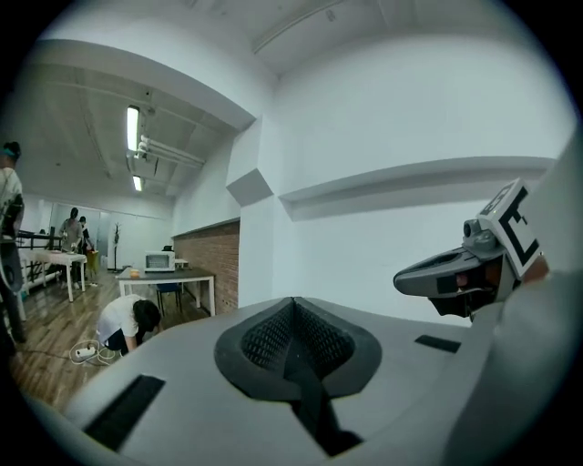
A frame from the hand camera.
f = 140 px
Question: Between the spot at (193, 130) and the spot at (338, 161), what's closest to the camera? Format: JSON
Answer: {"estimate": "spot at (338, 161)"}

Question: Tell me how far into the scene the spot at (258, 242) sits, measured from the camera. [centimetres] Format: JSON
Answer: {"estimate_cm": 97.8}

Question: How much distance separates the camera from the spot at (210, 149) in centimetres? Format: JSON
Answer: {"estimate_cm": 239.0}

Question: Guess how far the spot at (299, 167) is from the lens. [centimetres] Format: JSON
Answer: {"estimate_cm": 85.4}

Question: Give the depth of the spot at (335, 217) relative to the camera. [centimetres] Format: JSON
Answer: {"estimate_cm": 82.7}

Question: The spot at (210, 149) is how far from the spot at (338, 161) in centimetres? Format: JSON
Answer: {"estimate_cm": 289.8}

